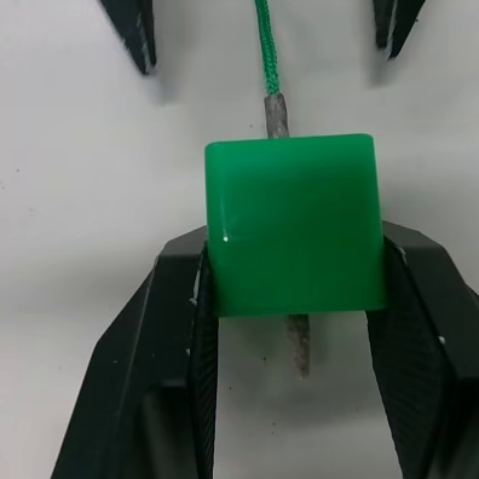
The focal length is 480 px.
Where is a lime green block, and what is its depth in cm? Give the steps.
Pixel: (294, 217)
Opposite edges: (289, 139), (299, 312)
Size in pixels = √((299 − 289)² + (312 − 139)²) = 173 px
Real size ≈ 2.9 cm
Depth = focal length × real size ÷ size in pixels = 480 × 2.9 ÷ 173 = 8.0 cm
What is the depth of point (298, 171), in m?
0.079
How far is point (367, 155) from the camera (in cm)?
8.0
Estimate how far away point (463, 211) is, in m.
0.102
